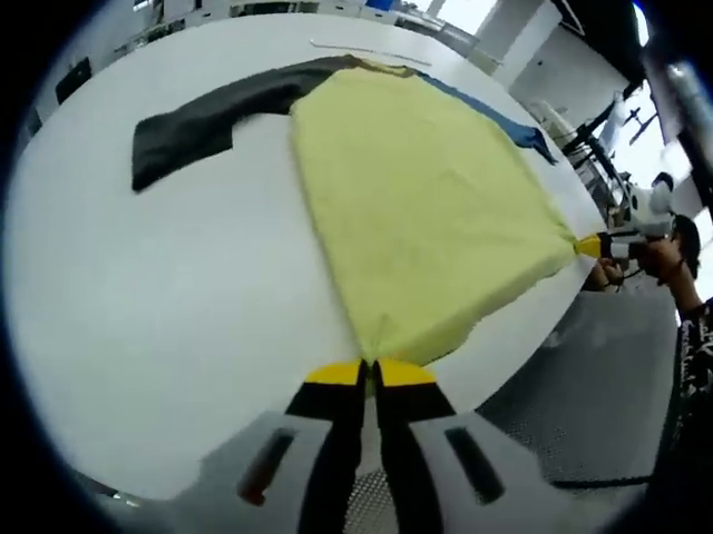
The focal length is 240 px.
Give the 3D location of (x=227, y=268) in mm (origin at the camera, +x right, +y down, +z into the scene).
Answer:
(-85, 4, 126)

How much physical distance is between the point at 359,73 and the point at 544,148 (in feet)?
1.46

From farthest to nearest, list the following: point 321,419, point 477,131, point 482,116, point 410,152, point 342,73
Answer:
1. point 482,116
2. point 477,131
3. point 342,73
4. point 410,152
5. point 321,419

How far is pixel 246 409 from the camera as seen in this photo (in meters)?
0.10

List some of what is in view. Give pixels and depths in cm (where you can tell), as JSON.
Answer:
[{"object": "yellow garment", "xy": [428, 213], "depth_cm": 18.4}, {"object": "white table", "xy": [145, 323]}, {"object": "dark sleeve", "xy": [195, 122], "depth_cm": 14.4}]

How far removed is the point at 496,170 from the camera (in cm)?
25.6

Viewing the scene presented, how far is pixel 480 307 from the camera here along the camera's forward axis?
0.16 metres

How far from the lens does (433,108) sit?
0.28 meters

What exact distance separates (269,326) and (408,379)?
8.0 centimetres

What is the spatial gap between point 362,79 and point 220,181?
25.1 cm

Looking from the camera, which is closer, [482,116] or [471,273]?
[471,273]

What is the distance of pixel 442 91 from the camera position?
330 mm

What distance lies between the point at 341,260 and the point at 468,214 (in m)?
0.13

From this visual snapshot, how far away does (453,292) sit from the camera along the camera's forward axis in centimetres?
15.7

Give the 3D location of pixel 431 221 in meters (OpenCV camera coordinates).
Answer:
(0.052, -0.033, 0.181)

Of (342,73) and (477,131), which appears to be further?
(477,131)

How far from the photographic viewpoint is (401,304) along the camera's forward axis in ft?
0.47

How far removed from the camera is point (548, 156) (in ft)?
1.25
